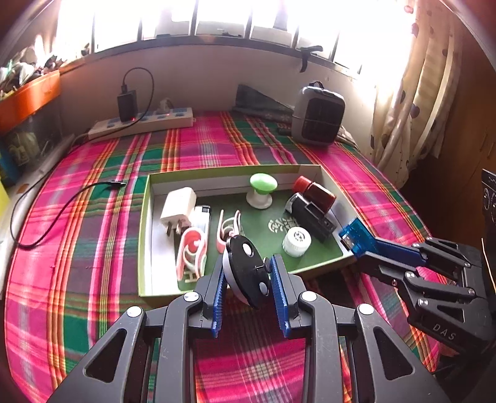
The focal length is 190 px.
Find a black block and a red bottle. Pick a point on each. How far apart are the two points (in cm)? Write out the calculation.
Black block: at (312, 215), depth: about 21.6 cm
Red bottle: at (315, 192), depth: about 23.7 cm
Difference across the image: about 3.2 cm
Depth difference = 23.7 - 21.6 = 2.1 cm
Total distance = sqrt(difference across the image^2 + depth difference^2) = sqrt(3.2^2 + 2.1^2) = 3.8 cm
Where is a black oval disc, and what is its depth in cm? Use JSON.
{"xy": [246, 273], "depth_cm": 10.1}
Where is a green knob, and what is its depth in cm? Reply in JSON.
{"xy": [262, 191], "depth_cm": 22.0}
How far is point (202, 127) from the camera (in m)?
0.390
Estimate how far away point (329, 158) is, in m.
0.381
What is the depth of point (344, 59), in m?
0.438
